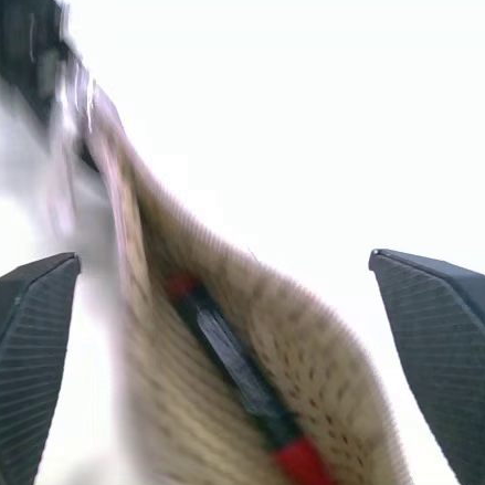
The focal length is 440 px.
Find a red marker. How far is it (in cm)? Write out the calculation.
Position in the image: (294, 452)
Opposite edges: (242, 402), (270, 383)
Size in the image = √((270 - 242)² + (402 - 383)²) = 34 px
Physical size ≈ 1.3 cm
Distance = focal length × physical size / size in the image = 440 × 1.3 / 34 = 16.8 cm
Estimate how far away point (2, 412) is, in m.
0.062
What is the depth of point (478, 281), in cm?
7.4
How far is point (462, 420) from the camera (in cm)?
6.9
